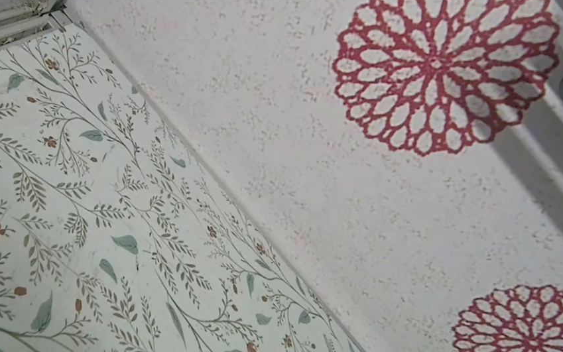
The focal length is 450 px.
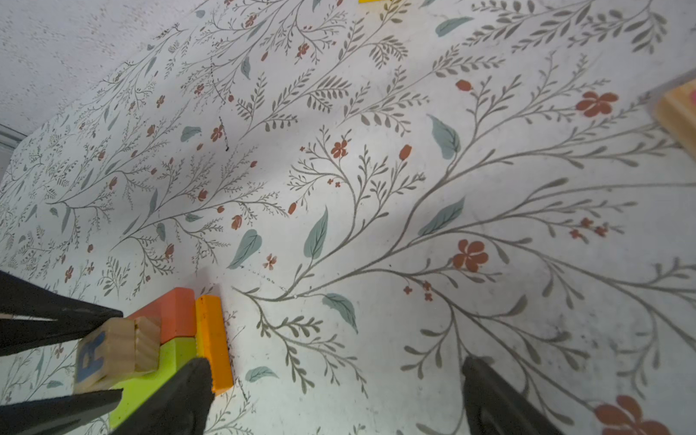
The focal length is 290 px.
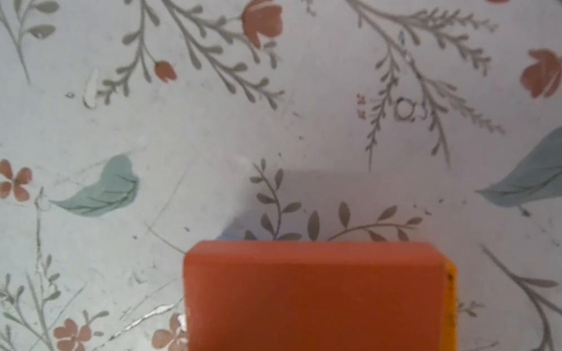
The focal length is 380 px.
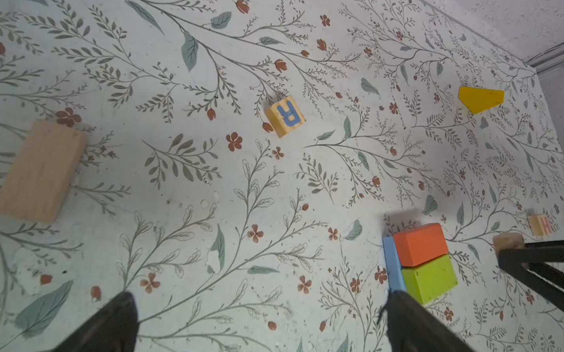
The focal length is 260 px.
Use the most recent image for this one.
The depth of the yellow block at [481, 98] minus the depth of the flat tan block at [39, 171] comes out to 11 inches.
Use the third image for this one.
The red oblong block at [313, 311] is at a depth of 3 inches.
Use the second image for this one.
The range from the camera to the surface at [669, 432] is 4 inches.
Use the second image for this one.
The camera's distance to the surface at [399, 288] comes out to 6 inches.
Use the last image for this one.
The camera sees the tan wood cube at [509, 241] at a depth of 10 inches.
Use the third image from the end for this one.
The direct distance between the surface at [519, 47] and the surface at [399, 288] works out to 6 inches.
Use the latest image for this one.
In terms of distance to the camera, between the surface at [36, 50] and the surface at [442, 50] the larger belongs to the surface at [442, 50].
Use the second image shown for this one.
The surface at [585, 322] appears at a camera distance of 5 inches.
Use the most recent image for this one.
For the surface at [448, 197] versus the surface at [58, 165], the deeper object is the surface at [448, 197].
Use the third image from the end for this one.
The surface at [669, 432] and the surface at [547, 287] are 2 inches apart.
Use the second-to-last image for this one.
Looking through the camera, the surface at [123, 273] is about 5 inches away.
